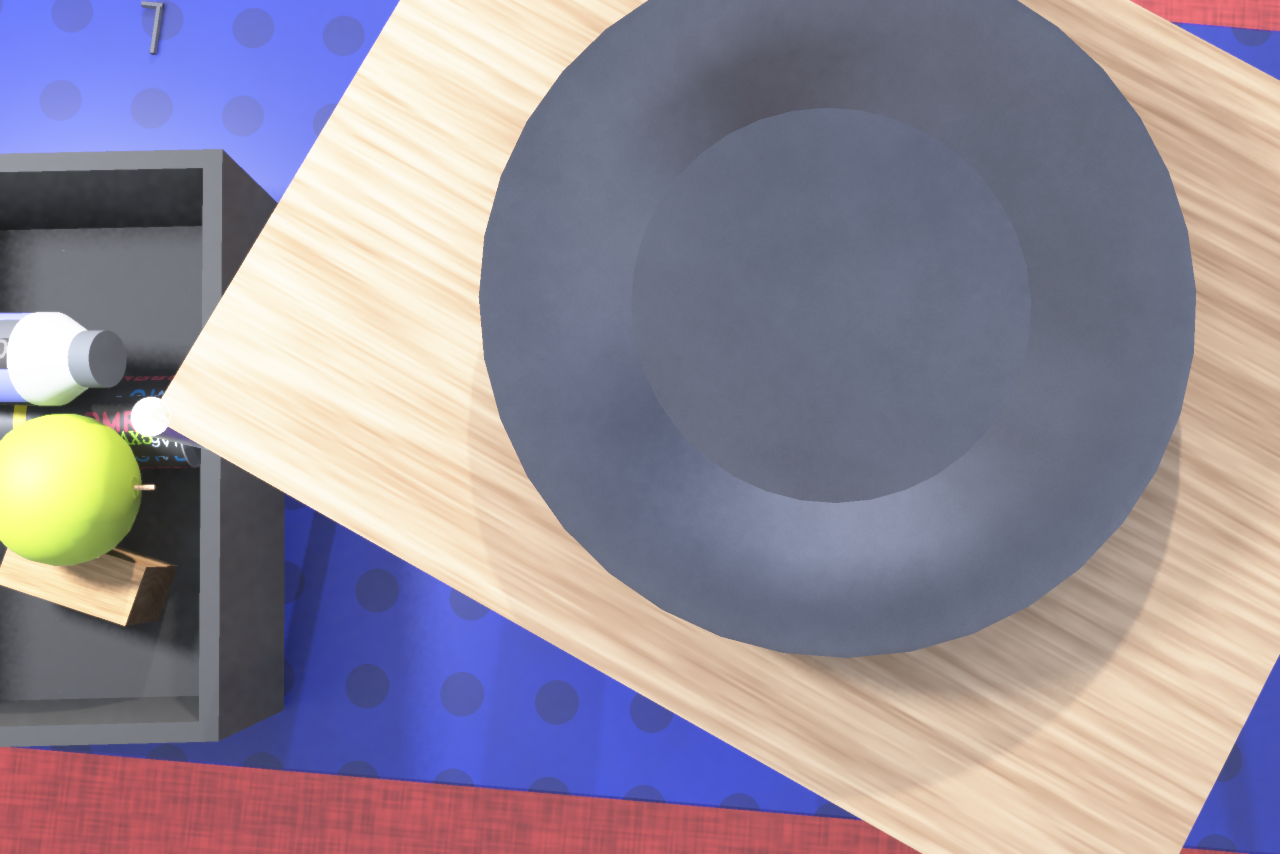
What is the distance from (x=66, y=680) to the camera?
746mm

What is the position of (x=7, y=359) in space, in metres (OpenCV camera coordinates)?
(-0.326, -0.035, 0.658)

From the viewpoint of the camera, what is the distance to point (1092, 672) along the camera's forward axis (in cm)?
46.1

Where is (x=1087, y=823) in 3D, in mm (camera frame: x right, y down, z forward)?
(160, 142, 456)

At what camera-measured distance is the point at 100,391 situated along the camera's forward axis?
2.343ft

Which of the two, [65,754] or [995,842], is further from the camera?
[65,754]

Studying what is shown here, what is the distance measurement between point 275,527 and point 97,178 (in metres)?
0.214

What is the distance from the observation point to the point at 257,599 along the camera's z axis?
0.701 metres

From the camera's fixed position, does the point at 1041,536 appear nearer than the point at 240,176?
Yes

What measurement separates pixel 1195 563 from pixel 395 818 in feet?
3.437

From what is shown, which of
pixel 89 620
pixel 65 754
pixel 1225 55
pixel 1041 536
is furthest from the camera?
pixel 65 754

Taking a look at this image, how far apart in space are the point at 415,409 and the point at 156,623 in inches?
14.50

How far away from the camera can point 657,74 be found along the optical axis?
46.6cm

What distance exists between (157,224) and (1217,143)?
583 mm

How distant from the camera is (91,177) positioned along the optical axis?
2.191 feet

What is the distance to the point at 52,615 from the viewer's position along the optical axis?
0.750 meters

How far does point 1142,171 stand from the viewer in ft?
1.507
